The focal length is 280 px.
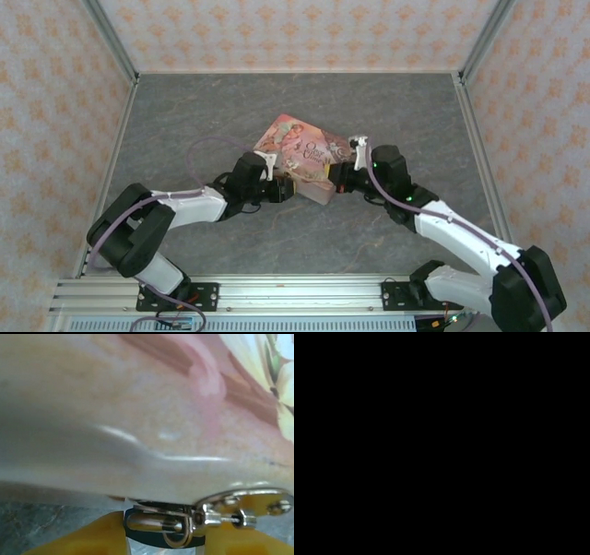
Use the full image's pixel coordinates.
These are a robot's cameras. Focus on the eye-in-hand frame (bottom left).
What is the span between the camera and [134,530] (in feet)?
0.249

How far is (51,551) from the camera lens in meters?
0.070

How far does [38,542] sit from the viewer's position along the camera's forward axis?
122 millimetres

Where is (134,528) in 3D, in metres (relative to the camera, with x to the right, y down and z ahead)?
(-0.003, 0.022, 0.074)

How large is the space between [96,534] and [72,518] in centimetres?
5.7

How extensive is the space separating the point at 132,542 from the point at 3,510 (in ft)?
0.224

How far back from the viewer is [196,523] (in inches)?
2.72

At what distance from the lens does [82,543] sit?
74mm

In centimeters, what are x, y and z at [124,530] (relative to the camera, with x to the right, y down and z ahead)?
(-0.6, 2.4, 8.1)

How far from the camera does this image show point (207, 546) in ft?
0.230

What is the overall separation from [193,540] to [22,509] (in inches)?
3.01

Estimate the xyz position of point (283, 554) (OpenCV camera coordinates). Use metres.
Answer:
(0.032, 0.026, 0.065)

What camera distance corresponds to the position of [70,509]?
0.429 ft

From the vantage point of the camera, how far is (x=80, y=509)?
0.437 feet

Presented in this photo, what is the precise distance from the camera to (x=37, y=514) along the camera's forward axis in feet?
0.403
